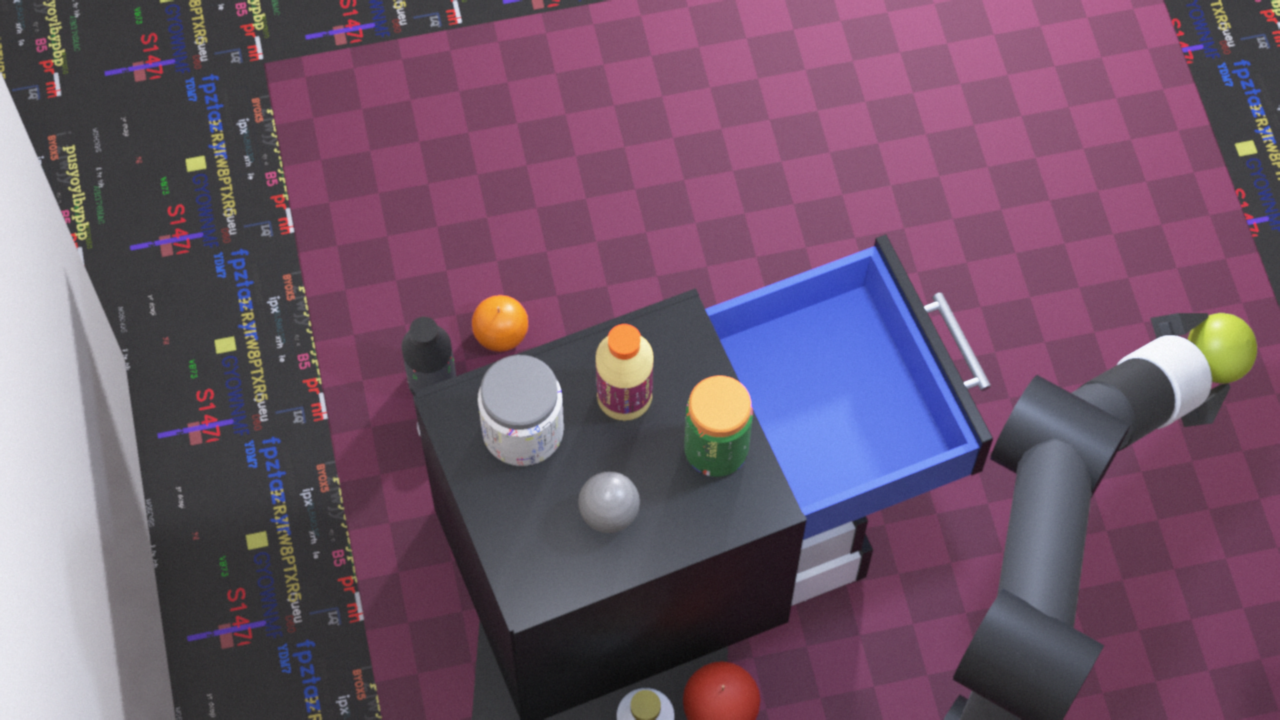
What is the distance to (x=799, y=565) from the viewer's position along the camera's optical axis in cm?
241.6

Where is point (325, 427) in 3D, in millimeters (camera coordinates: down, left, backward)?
(94, 440, -3369)

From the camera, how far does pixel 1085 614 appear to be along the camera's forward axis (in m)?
2.527

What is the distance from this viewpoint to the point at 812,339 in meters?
2.445

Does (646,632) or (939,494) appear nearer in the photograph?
(646,632)

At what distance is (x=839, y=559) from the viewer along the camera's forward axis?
247.1cm

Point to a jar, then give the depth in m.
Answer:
(521, 410), 2.207 m

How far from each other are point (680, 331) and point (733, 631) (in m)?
0.335

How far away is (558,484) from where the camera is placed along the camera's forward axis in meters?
2.278

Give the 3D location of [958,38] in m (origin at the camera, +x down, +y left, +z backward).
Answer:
(-0.378, -0.375, -2.838)

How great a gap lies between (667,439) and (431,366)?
35.8 cm

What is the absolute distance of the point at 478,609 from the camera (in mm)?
2482

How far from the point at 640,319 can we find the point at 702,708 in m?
0.398

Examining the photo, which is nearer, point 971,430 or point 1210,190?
point 971,430

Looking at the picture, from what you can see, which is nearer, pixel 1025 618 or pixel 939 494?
pixel 1025 618

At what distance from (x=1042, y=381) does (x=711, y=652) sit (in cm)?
48.5

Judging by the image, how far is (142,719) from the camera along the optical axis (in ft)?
9.396

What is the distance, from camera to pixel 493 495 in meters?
2.272
